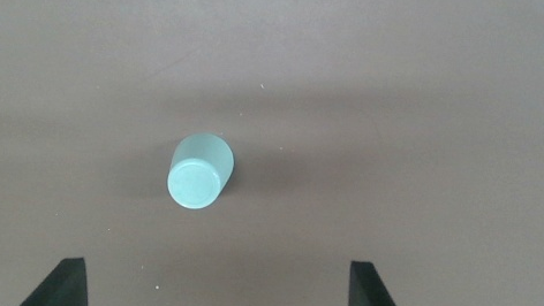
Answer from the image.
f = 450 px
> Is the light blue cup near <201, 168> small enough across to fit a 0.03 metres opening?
no
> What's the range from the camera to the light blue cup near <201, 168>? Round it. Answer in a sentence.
It's about 0.47 metres away.
